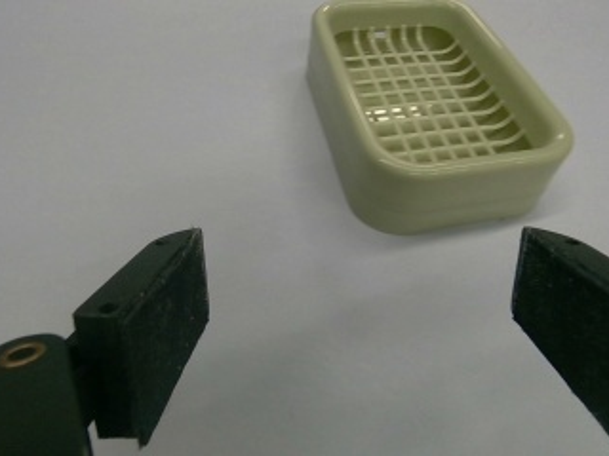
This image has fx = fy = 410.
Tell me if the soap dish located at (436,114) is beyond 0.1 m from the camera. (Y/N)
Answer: Y
